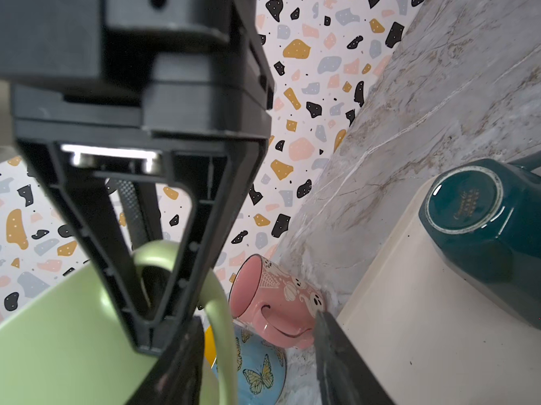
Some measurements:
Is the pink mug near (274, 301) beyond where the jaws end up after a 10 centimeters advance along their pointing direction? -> yes
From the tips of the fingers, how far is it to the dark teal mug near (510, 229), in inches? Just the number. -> 6.0
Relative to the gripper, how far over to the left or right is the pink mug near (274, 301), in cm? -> right 2.5
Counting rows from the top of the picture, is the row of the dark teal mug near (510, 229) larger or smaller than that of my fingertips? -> smaller
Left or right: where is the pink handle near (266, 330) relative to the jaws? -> right
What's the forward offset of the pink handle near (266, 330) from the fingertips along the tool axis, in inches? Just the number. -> 5.6
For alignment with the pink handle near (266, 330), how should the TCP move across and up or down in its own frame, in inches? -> right 0.5, down 7.8
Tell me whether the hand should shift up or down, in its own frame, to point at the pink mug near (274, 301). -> down
